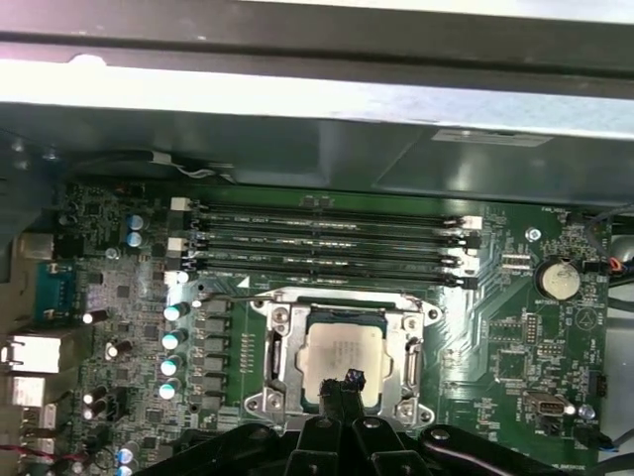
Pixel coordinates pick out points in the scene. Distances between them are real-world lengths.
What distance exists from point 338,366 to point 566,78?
0.17 meters

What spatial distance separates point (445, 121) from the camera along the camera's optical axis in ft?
0.21

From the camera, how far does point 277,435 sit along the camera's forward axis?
0.11 meters

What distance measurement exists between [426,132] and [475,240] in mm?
108

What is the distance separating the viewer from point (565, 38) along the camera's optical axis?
0.207 feet

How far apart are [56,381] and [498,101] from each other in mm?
229

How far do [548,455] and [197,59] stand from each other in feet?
0.84

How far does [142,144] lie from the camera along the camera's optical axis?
15.5cm

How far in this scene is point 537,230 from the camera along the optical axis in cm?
21.4

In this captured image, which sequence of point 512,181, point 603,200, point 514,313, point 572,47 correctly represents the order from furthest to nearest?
point 514,313
point 603,200
point 512,181
point 572,47

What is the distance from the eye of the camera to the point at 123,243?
0.710 ft

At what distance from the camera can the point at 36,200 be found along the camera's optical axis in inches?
6.48

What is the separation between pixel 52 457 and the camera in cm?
20.2

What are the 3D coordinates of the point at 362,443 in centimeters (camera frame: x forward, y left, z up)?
(10.4, -1.2, -5.3)

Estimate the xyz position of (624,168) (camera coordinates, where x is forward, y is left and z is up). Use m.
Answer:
(0.128, -0.102, 0.025)

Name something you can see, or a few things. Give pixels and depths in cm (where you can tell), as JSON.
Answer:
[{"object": "round coin battery", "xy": [555, 279], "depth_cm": 20.9}, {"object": "cpu", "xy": [346, 362]}]

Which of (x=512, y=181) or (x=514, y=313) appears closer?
(x=512, y=181)

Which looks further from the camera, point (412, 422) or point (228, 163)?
point (412, 422)
